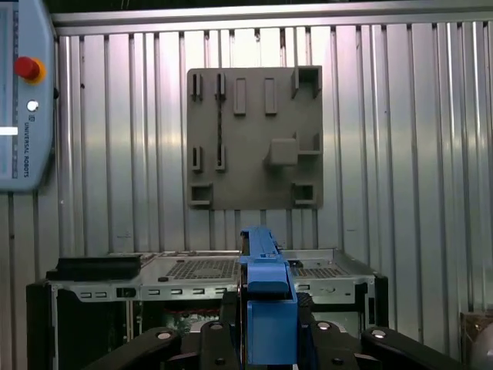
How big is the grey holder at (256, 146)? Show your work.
True size ≈ 21.5 cm
Edges: (253, 68), (255, 209)
Apparent size = √((255 - 253)² + (209 - 68)²) = 141 px
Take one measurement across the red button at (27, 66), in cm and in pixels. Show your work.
True size ≈ 2.9 cm
Edges: (22, 77), (31, 59)
Apparent size = √((31 - 22)² + (77 - 59)²) = 20 px
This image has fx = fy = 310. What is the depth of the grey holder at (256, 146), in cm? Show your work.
Depth = focal length × true size / apparent size = 310 × 21.5 / 141 = 47.3 cm
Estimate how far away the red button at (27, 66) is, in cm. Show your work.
Depth = focal length × true size / apparent size = 310 × 2.9 / 20 = 45.0 cm
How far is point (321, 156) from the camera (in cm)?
46.8
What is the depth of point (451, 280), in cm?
47.0
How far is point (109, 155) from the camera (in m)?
0.481
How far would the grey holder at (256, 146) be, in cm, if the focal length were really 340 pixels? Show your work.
Depth = focal length × true size / apparent size = 340 × 21.5 / 141 = 51.8 cm
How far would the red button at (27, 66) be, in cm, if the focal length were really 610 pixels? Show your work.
Depth = focal length × true size / apparent size = 610 × 2.9 / 20 = 88.5 cm
